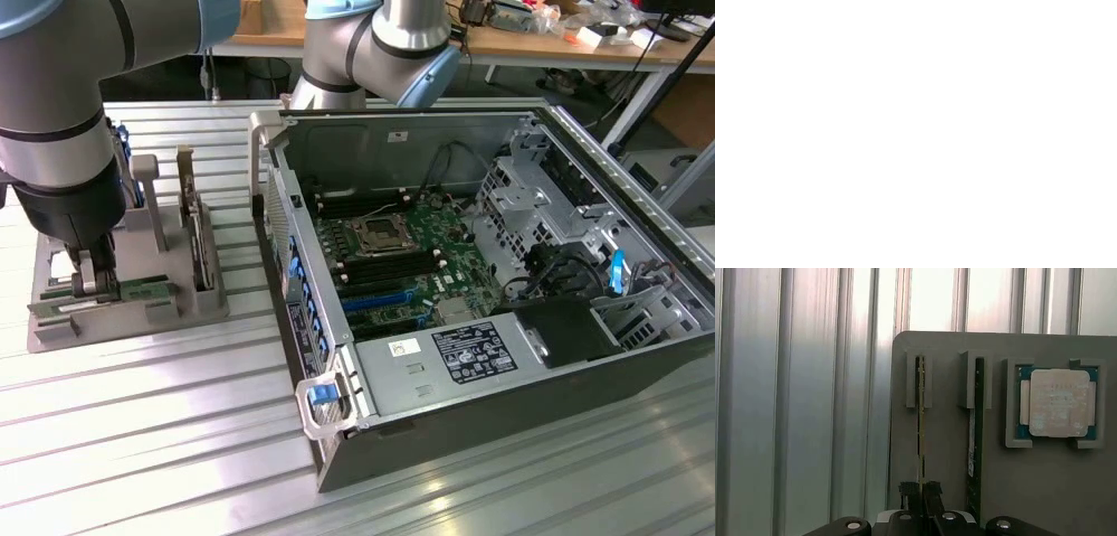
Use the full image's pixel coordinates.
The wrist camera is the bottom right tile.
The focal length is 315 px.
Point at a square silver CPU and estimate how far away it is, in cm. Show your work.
Pixel: (1060, 402)
Edges: (1060, 437), (1062, 369)
Size in the image = sqrt((1062 - 1060)**2 + (437 - 369)**2) = 68 px
Actual size ~ 4.3 cm
Depth = focal length * actual size / size in the image = 315 * 4.3 / 68 = 19.9 cm
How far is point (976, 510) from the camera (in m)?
0.190
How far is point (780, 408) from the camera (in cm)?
21.8
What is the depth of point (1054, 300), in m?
0.219
